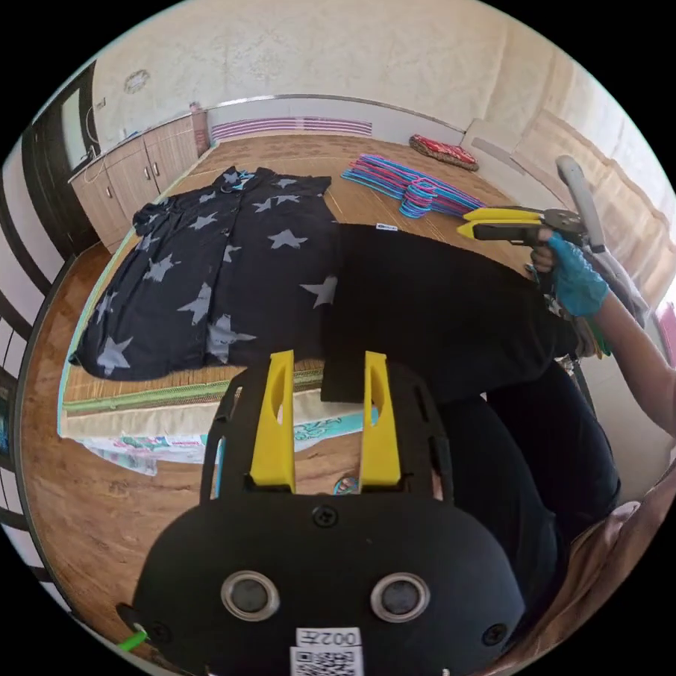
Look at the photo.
[request] Need depth of the surface at column 208, row 238 from the camera. Reply in plain English.
[reply] That's 15.2 inches.
[request] Distance from camera to the surface at column 448, row 232 minus distance to the surface at column 206, row 382: what is it? Reply in plain English.
[reply] The gap is 11.5 inches.
[request] Next: the surface at column 357, row 411 or the surface at column 237, row 287, which is closer to the camera? Reply in plain English.
[reply] The nearer one is the surface at column 357, row 411.
[request] Figure out whether the surface at column 333, row 178 or the surface at column 451, row 526 is nearer the camera. Reply in plain English.
[reply] That's the surface at column 451, row 526.
[request] In the actual world, the surface at column 208, row 238 is how far from the surface at column 357, row 411? Reply in plain English.
[reply] Approximately 18.0 inches.
